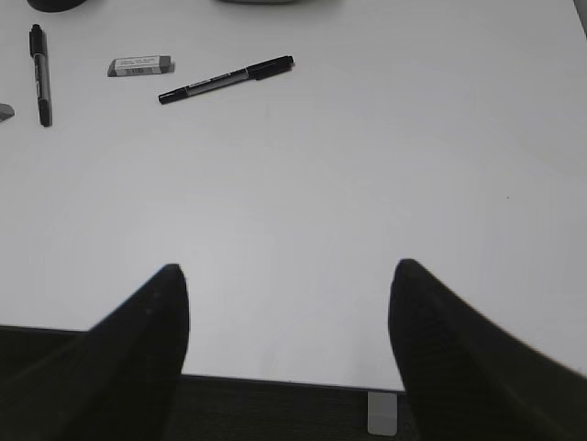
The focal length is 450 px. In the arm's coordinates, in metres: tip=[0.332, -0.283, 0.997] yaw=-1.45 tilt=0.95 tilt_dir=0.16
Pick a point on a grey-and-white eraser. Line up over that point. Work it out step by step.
Grey-and-white eraser: at (153, 64)
Where the gripper would land: (301, 400)
Offset right in the picture ≈ -0.139 m
Offset up in the picture ≈ 0.308 m
Picture right, in the arm's axes = (cos(yaw), sin(yaw)) = (cos(-1.45), sin(-1.45)) = (0.121, -0.993)
Picture up, in the arm's axes = (-sin(yaw), cos(yaw)) = (0.993, 0.121)
Move = offset right × picture right + offset up × picture up = -0.139 × (0.121, -0.993) + 0.308 × (0.993, 0.121) = (0.289, 0.175) m
Goal = tip + move = (0.332, -0.283) + (0.289, 0.175) = (0.621, -0.108) m
Distance to move = √(0.289² + 0.175²) = 0.338 m
Already lined up (within 0.02 m)? 0.338 ≥ 0.02, so no
